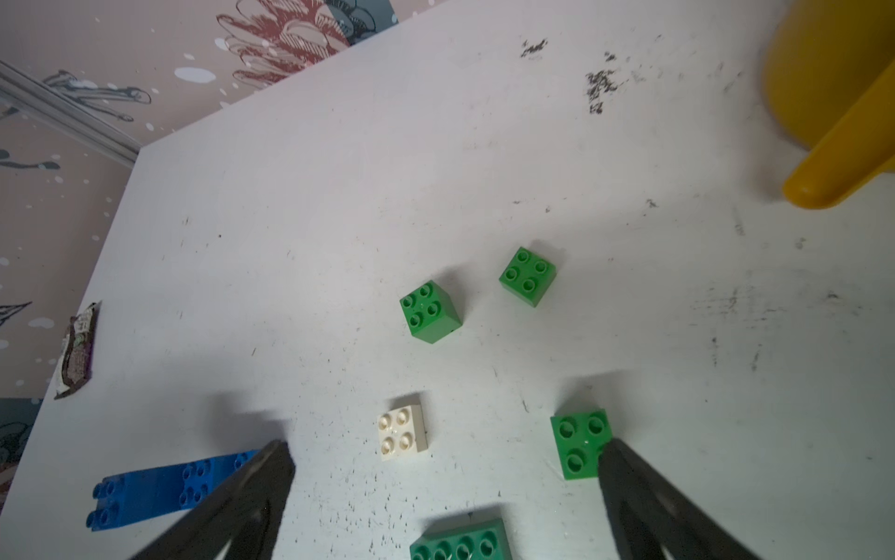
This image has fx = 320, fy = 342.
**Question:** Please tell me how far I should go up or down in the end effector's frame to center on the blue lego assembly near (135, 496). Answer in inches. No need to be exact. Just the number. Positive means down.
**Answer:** 6

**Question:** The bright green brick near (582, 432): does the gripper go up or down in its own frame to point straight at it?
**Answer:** down

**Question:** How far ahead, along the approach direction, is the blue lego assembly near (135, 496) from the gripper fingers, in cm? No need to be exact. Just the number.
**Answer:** 7

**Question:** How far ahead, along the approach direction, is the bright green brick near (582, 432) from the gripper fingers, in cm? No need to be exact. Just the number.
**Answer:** 6

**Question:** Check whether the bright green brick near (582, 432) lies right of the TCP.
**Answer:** Yes.

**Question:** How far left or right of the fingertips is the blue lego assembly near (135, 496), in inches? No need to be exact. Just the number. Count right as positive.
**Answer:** -9

